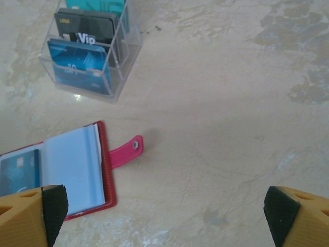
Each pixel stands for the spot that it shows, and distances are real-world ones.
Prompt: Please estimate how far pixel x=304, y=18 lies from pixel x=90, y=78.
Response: approx. 27.1 centimetres

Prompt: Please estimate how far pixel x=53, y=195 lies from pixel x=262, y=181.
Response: approx. 18.4 centimetres

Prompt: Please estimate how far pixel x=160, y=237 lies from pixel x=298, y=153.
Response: approx. 16.0 centimetres

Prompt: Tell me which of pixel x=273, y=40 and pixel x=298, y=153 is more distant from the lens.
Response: pixel x=273, y=40

